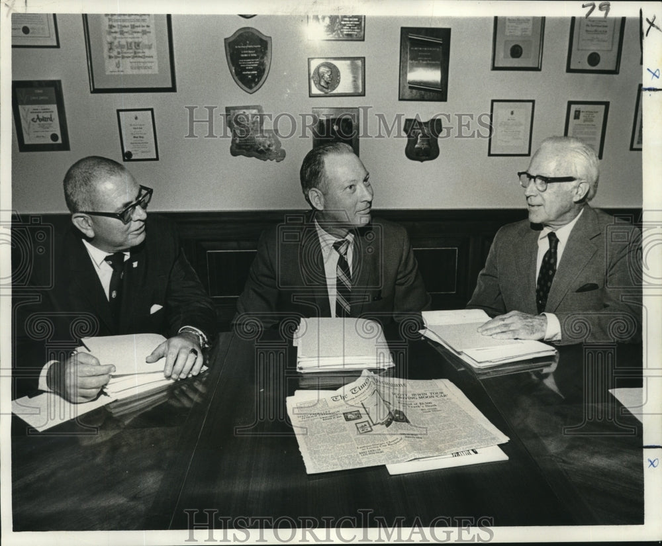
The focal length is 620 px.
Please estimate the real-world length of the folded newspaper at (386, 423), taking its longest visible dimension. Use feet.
About 1.3 ft
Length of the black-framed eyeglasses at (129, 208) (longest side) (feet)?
About 0.6 ft
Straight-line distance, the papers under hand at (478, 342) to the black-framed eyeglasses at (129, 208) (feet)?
About 2.8 ft
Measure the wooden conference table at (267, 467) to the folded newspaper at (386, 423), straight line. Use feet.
About 0.8 ft
